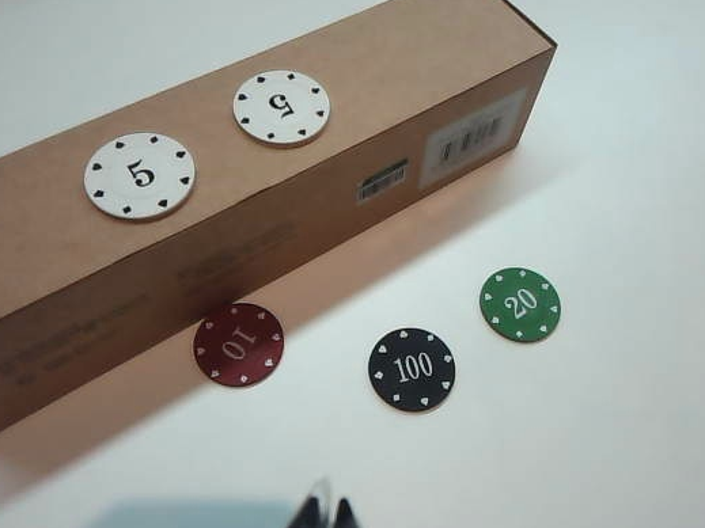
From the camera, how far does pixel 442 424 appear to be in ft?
0.852

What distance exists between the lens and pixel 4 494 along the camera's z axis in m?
0.240

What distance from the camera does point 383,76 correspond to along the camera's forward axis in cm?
26.5

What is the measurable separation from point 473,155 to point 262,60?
0.114 m

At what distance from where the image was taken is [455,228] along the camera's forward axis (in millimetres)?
309

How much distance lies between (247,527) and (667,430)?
0.181 meters

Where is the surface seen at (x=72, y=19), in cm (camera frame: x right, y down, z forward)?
(-15.9, -13.9, 36.4)

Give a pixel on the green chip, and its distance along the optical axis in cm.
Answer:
(519, 304), 28.8 cm

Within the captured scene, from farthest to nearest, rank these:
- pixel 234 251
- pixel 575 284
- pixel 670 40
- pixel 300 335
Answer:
pixel 670 40, pixel 575 284, pixel 300 335, pixel 234 251

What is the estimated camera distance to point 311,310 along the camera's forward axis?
0.283 m

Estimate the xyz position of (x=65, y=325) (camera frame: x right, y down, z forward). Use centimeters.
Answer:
(-10.2, 2.2, 22.6)

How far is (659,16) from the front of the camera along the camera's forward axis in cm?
39.7

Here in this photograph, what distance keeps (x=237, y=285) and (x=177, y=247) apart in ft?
0.158

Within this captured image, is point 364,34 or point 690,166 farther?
point 690,166

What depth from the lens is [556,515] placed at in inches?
9.59

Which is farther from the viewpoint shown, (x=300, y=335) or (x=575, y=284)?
(x=575, y=284)

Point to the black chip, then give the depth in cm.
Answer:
(413, 369), 26.9 cm

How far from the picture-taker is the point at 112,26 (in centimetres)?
36.4

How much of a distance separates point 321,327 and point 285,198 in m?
0.065
